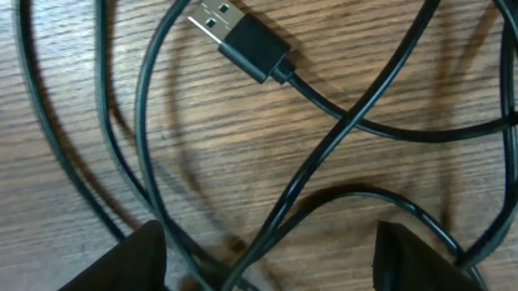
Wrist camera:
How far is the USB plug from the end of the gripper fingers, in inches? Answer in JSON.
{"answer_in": 2.2}

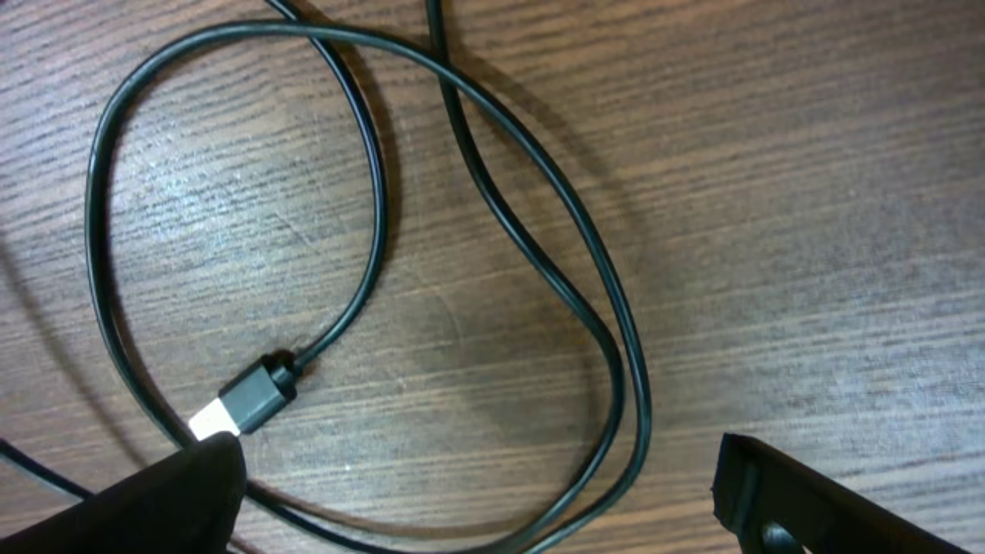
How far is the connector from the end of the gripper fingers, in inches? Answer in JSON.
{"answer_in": 2.9}

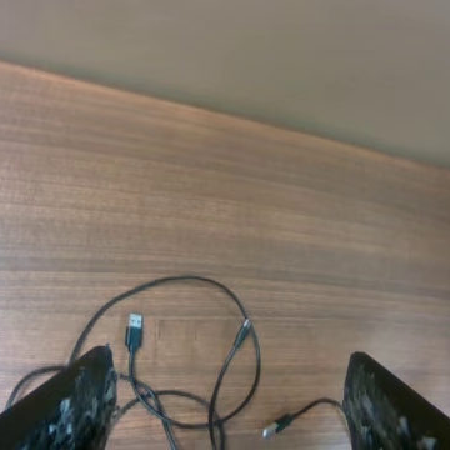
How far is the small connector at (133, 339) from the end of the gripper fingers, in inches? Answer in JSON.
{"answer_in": 11.8}

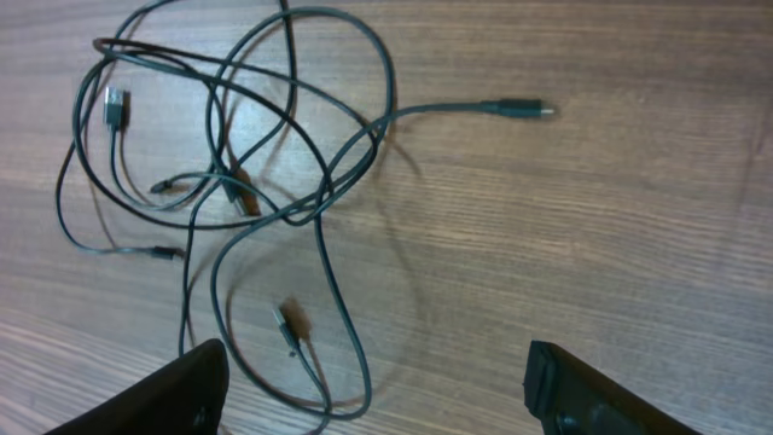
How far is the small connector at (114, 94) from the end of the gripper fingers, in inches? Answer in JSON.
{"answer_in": 13.4}

